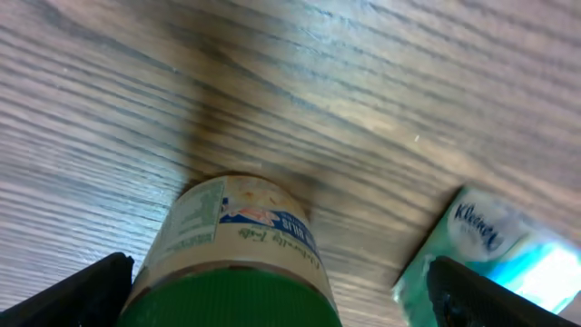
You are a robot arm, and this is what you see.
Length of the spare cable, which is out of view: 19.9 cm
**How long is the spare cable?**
The spare cable is 19.9 cm long.

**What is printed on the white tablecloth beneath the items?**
There's no tablecloth; the surface is brown wood grain.

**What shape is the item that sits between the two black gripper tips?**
Round, like a cylinder

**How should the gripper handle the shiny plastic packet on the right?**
Grip it gently, since the thin plastic looks like it could crumple or slip.

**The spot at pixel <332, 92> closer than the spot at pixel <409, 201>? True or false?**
true

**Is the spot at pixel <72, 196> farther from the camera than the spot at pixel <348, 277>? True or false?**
false

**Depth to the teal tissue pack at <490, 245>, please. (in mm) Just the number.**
119

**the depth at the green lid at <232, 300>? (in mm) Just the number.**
67

